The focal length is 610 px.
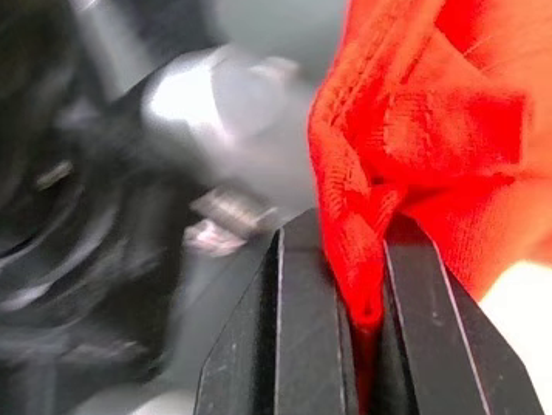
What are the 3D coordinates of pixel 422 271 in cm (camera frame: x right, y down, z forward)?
(1.7, 0.8, 7.1)

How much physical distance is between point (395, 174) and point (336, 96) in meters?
0.014

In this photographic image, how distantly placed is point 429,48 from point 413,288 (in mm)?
41

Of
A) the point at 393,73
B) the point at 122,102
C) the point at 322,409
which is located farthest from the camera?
the point at 122,102

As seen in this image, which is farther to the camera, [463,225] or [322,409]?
[463,225]

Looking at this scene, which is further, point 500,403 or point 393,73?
point 393,73

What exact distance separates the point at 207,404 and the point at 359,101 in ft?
0.137

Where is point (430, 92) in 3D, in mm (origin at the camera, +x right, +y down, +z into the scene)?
(23, -17, 87)

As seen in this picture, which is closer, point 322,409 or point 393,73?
point 322,409

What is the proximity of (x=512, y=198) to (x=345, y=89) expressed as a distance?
0.035m

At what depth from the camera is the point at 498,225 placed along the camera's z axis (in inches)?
3.56

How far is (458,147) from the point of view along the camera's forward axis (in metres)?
0.084

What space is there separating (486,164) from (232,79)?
328 mm

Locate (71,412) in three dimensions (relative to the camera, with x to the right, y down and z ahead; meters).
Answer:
(-0.106, 0.107, 0.325)

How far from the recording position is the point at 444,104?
0.279 feet

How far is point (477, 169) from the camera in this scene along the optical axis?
0.086 metres

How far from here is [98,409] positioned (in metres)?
0.319

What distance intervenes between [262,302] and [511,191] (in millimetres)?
47

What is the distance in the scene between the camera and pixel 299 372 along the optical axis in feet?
0.206

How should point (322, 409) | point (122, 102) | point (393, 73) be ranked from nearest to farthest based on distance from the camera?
point (322, 409), point (393, 73), point (122, 102)

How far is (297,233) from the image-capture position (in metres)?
0.077

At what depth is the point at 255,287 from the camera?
0.071 meters

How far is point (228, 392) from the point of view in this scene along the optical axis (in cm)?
6.3
